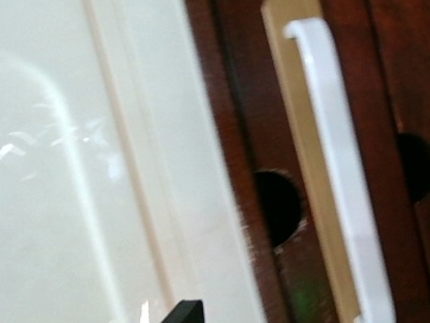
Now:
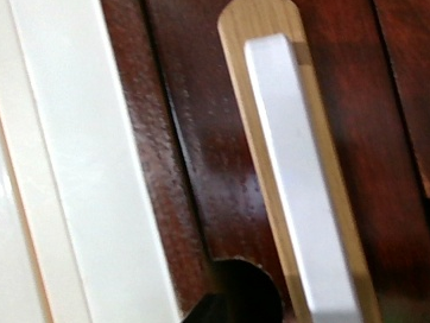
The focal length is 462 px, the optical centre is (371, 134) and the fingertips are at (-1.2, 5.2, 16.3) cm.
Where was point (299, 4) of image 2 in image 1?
out of view
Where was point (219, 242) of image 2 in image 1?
[261, 159]
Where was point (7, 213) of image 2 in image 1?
[111, 135]
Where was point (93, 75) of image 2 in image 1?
[174, 37]
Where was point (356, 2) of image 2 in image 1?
out of view
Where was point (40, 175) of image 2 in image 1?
[138, 107]
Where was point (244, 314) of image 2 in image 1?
[276, 208]
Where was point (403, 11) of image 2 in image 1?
[387, 5]
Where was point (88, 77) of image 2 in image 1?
[170, 39]
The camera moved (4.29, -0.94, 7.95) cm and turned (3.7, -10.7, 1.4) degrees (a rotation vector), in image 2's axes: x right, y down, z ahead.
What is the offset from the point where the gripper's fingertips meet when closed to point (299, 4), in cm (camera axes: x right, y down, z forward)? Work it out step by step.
Same point in image 1: out of view, so can't triangulate
Estimated depth ≈ 16.8 cm
Right of the camera = (x - centre x) × depth / focal length = (299 - 371) × 16.8 / 462 = -2.6 cm
Down from the camera = (y - centre y) × depth / focal length = (4 - 134) × 16.8 / 462 = -4.7 cm
From the fingertips = (right, down, depth) - fingertips = (-2.6, -4.7, 16.8) - (-1.2, 5.2, 16.3) = (-1.4, -9.9, 0.5) cm
Between the fingers? no
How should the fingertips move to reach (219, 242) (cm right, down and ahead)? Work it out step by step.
Same point in image 1: (261, 159)
Lens distortion: small
Without the rotation = (261, 159) rotated by (-3.7, 10.7, -1.4) degrees = (350, 190)
Parallax in x = 350 - 219 = 131 px
Pixels from centre = 350 - 371 = -21 px
Depth = (focal length × move right - pixels from centre × move ahead) / parallax = (462 × 4.29 - (-21) × 7.95) / 131 = (1981.98 - (-166.95)) / 131 = 2148.93 / 131 = 16.4 cm
Right of the camera = (x - centre x) × depth / focal length = (219 - 371) × 16.4 / 462 = -5.4 cm
Down from the camera = (y - centre y) × depth / focal length = (242 - 134) × 16.4 / 462 = 3.8 cm
From the fingertips = (right, down, depth) - fingertips = (-5.4, 3.8, 16.4) - (-1.2, 5.2, 16.3) = (-4.2, -1.4, 0.1) cm
Between the fingers? maybe
